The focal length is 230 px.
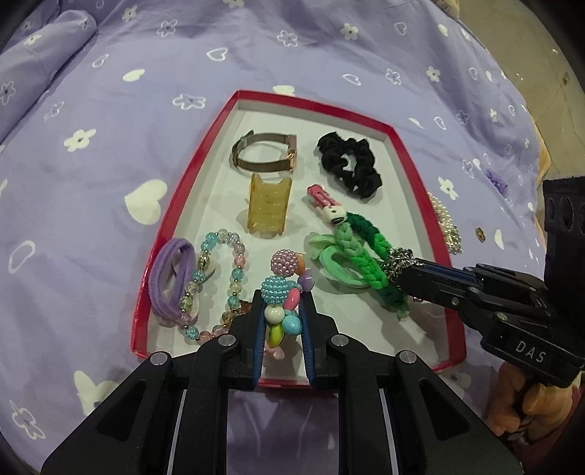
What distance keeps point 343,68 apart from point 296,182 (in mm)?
318

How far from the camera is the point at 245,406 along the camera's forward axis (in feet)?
0.312

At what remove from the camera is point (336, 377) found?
6.4 cm

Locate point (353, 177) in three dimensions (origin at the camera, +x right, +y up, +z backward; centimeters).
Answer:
(6.4, 5.7, -19.1)

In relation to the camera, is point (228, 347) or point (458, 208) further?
point (458, 208)

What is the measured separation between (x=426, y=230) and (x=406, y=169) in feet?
0.269

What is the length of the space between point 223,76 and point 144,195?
0.751 feet

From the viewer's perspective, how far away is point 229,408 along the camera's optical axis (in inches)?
3.67

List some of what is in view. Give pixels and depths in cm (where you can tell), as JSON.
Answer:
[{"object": "purple hair tie", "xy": [168, 278]}, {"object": "red-rimmed tray", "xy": [205, 154], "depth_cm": 17.2}, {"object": "glass-bead bracelet", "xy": [219, 281]}, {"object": "gold charm", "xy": [444, 219], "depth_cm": 21.2}, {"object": "black scrunchie", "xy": [349, 163], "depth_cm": 21.7}, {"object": "pink clip", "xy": [324, 201]}]

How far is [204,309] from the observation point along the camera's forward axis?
124 millimetres

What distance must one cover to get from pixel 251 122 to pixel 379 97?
255 millimetres

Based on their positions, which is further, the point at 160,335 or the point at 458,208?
the point at 458,208

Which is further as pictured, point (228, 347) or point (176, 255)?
point (176, 255)

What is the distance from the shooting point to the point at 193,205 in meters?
0.158

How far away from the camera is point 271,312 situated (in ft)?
0.334

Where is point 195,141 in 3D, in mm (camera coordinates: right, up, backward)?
(-83, 95, -190)

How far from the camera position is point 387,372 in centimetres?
6.4

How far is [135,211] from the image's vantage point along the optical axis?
0.465ft
